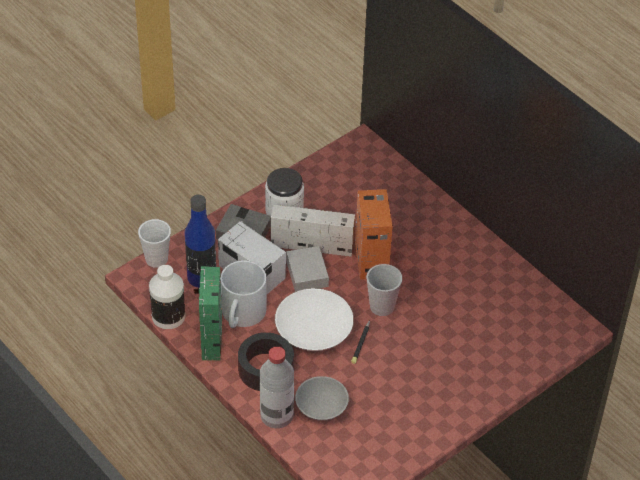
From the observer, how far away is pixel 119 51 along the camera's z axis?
497.5cm

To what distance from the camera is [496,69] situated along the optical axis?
324.8cm

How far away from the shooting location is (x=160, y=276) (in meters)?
3.269

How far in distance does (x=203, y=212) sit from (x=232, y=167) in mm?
1397

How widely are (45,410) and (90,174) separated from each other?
5.681ft

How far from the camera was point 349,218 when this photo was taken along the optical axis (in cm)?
343.9

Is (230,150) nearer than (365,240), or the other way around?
(365,240)

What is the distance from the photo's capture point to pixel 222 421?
4.116 meters

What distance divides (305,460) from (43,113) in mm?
1962

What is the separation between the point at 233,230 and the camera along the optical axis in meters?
3.423

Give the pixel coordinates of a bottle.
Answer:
(199, 241)

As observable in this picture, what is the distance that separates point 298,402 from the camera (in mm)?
3220

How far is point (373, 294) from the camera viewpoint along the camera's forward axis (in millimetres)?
3340

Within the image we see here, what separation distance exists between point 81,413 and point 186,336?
86.9 cm

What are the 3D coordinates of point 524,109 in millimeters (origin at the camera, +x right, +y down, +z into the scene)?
(391, -250, 3239)

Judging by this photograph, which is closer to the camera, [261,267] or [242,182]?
[261,267]

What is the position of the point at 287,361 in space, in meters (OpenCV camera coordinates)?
(-0.060, 0.224, 3.121)

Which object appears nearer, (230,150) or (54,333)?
(54,333)

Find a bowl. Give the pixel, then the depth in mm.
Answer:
(314, 319), 3378 mm
